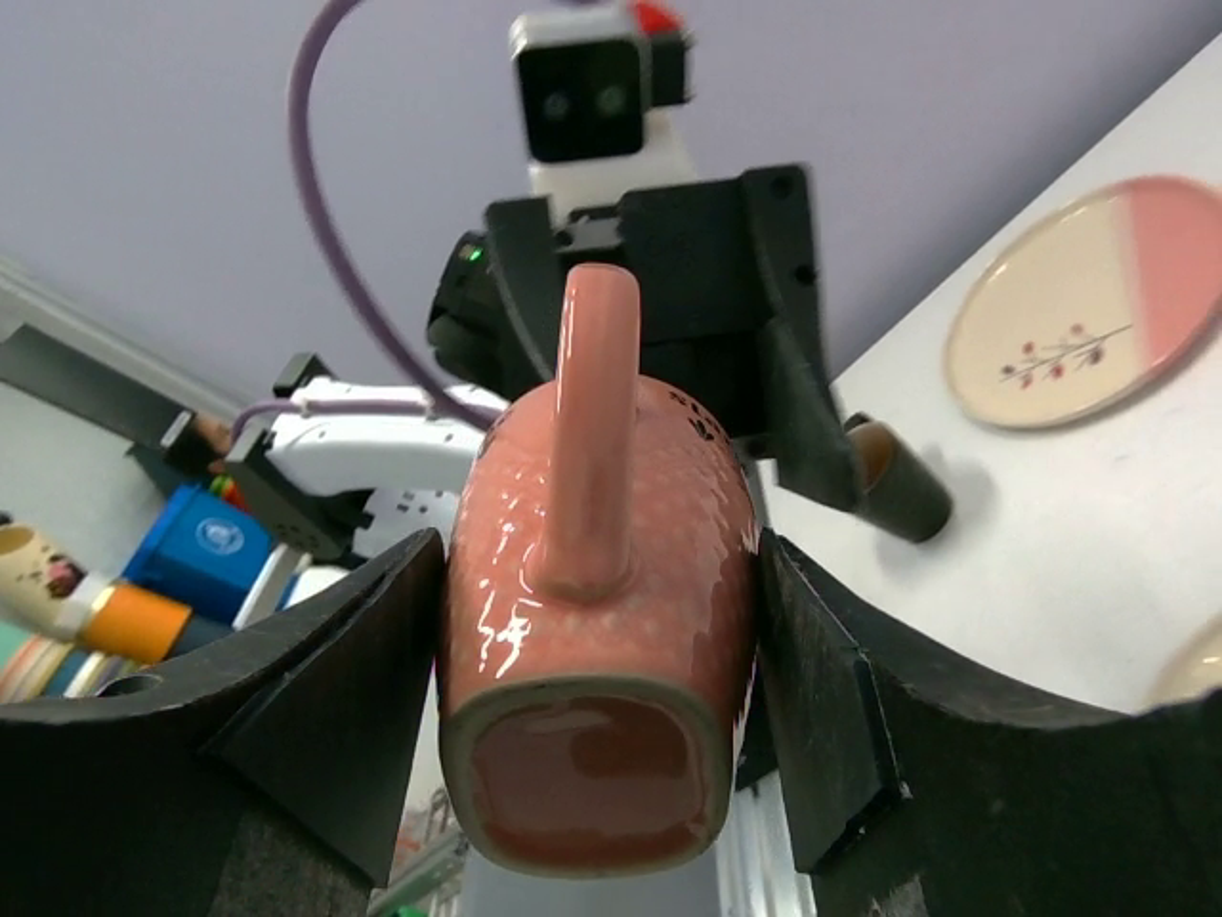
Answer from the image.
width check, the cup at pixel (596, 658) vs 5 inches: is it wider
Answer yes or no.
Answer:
No.
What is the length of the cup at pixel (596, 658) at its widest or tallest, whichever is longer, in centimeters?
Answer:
~9.4 centimeters.
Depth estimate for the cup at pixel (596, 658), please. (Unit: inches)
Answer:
~4.0 inches.
